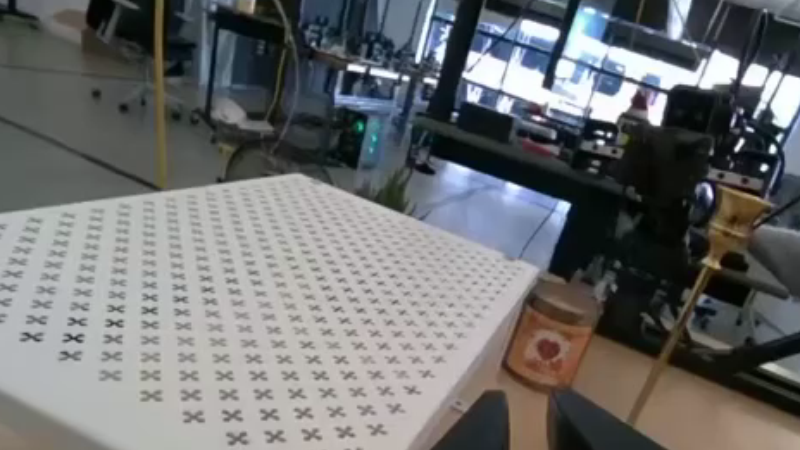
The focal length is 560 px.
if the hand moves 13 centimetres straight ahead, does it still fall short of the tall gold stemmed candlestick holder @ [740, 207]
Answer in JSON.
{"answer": true}
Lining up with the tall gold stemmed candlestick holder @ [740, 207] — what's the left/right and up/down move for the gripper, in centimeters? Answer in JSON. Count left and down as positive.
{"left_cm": -13.7, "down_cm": -0.4}
